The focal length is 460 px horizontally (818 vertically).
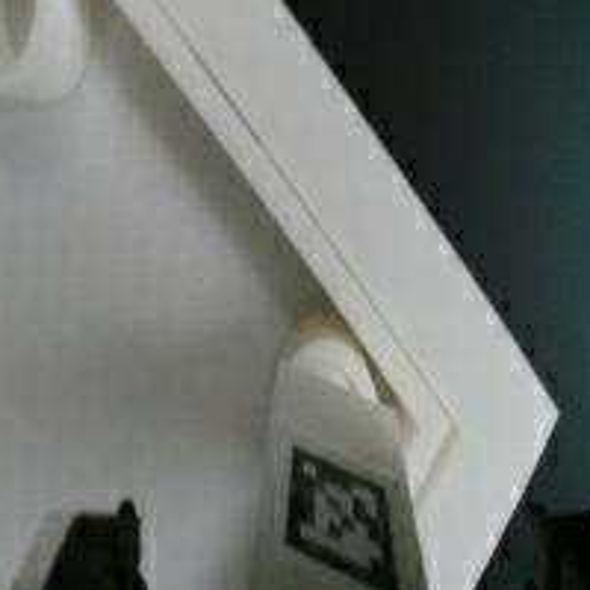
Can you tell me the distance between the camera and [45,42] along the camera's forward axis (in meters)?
0.129

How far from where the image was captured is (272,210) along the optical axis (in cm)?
12.6

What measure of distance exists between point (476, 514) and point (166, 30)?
0.369 ft

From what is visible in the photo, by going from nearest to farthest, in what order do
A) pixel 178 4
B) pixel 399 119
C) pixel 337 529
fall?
pixel 337 529, pixel 178 4, pixel 399 119

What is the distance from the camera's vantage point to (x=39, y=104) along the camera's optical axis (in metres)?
0.152

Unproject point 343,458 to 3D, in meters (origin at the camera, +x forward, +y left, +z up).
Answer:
(0.098, -0.010, -0.019)

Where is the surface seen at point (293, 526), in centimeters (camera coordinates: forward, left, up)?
(8.2, 0.0, -2.3)

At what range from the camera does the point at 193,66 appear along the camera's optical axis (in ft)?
0.405

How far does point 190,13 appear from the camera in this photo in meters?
0.123

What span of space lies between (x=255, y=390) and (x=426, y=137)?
0.073m

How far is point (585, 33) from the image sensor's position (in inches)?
5.70

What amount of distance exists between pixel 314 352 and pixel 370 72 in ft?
0.181

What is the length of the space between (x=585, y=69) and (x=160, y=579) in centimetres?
16.9

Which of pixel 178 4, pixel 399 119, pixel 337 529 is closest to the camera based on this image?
pixel 337 529

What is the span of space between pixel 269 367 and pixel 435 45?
0.259 feet

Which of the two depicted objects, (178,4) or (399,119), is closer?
(178,4)

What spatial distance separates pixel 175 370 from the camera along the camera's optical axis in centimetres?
15.7

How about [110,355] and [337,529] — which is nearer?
[337,529]

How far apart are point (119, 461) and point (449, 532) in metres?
0.108

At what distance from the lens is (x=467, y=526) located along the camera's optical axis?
0.131 metres

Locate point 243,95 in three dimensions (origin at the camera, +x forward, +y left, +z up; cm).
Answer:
(12.4, 1.4, 3.0)

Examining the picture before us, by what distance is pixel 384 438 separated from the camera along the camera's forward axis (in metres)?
0.107
